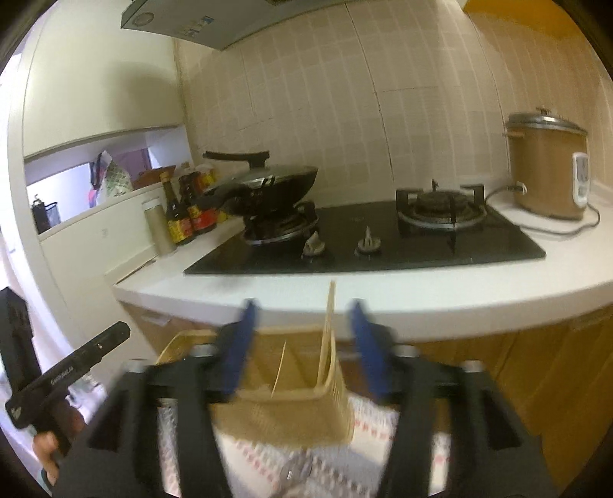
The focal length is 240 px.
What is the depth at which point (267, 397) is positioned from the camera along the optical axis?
0.15 meters

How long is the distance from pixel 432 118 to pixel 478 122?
174 mm

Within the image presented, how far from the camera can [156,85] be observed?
0.68 m

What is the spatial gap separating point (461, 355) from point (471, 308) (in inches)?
4.57

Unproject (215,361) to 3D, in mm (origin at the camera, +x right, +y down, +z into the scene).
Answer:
(-30, 37, 68)

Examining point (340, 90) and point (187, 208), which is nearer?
point (340, 90)

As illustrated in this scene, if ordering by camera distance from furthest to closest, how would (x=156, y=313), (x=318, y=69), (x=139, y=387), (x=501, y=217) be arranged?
(x=318, y=69) → (x=156, y=313) → (x=501, y=217) → (x=139, y=387)

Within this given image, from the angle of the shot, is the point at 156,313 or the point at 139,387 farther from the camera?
the point at 156,313

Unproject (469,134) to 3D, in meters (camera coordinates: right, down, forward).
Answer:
(0.544, -0.380, 0.573)

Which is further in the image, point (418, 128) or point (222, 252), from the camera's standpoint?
point (418, 128)

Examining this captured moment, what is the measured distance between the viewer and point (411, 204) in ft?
1.65

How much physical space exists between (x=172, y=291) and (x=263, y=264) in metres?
0.21

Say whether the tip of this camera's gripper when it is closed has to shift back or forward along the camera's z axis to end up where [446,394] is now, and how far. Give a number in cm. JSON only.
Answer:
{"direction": "back", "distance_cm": 7.2}

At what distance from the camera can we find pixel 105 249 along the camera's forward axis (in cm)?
56.0

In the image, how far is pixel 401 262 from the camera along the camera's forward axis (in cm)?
33.6

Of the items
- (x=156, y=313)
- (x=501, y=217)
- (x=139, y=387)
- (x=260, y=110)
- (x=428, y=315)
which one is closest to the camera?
(x=139, y=387)

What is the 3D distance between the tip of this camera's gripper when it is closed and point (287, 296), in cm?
20.7

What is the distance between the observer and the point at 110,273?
561mm

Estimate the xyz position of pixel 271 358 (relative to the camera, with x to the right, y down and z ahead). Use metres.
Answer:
(-0.037, 0.117, 0.231)

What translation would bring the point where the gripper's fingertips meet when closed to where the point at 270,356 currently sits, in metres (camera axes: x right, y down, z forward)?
(-0.038, 0.077, 0.100)

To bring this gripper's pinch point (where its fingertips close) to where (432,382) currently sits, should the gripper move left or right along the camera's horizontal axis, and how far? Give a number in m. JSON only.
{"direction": "right", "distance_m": 0.038}

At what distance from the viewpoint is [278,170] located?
20.07 inches

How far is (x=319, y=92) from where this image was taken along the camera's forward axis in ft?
2.25

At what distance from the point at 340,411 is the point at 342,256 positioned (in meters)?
0.26

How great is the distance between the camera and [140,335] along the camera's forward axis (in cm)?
64.0

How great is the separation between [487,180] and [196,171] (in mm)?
1100

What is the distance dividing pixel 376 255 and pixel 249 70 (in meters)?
0.85
